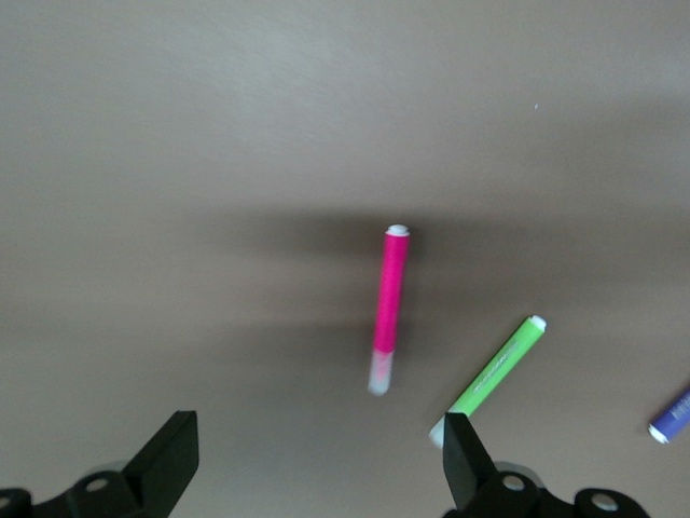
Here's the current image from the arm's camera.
<question>need to line up on the marker at 390,302, how much each way
Reply in plain English.</question>
<answer>Go 1.6 inches to the right and 0.8 inches up.</answer>
<question>What is the depth gap between the gripper fingertips and the marker at 390,302, along the approach direction only? Reply in plain English.</question>
<answer>About 5.7 inches along the axis.</answer>
